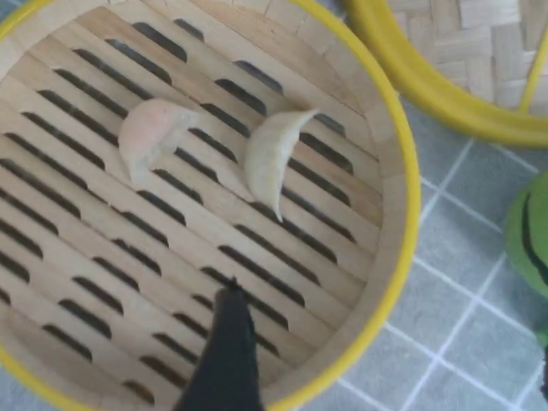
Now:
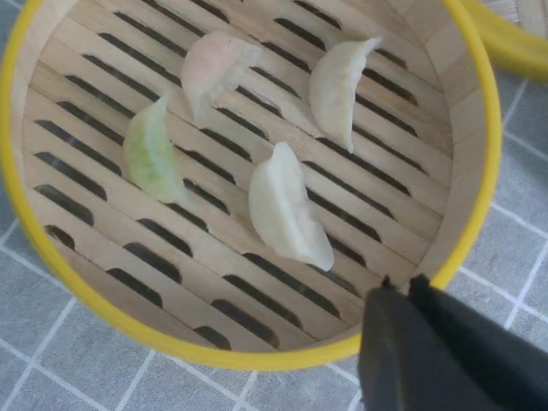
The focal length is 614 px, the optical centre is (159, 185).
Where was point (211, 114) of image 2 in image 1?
[147, 177]
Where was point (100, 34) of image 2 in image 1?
[40, 92]
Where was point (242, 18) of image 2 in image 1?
[183, 80]
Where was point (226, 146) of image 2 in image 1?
[162, 206]
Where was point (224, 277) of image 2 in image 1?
[153, 335]
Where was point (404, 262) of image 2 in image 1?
[323, 327]
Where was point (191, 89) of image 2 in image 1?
[129, 154]
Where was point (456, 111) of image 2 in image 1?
[383, 188]
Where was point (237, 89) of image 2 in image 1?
[174, 152]
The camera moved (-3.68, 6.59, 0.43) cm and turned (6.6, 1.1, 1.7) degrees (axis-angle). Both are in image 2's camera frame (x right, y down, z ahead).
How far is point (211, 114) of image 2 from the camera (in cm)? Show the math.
Match in image 1: (147, 177)
Lens distortion: small
Without the rotation = (147, 177) rotated by (-6.6, -1.1, -1.7) degrees = (136, 248)
Shift in y = 248 - 114 = 134 px
Pixels from centre = 248 - 185 = 63 px
Depth = (focal length * move down - pixels from centre * move ahead) / shift = (614 * 6.59 - 63 * 0.43) / 134 = (4046.26 - 27.09) / 134 = 4019.17 / 134 = 30.0 cm
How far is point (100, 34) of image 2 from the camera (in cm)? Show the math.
Match in image 1: (40, 92)
Lens distortion: small
Without the rotation = (40, 92) rotated by (-6.6, -1.1, -1.7) degrees = (27, 167)
Shift in y = 167 - 34 = 133 px
Pixels from centre = 167 - 185 = -18 px
Depth = (focal length * move down - pixels from centre * move ahead) / shift = (614 * 6.59 - (-18) * 0.43) / 133 = (4046.26 - (-7.74)) / 133 = 4054 / 133 = 30.5 cm
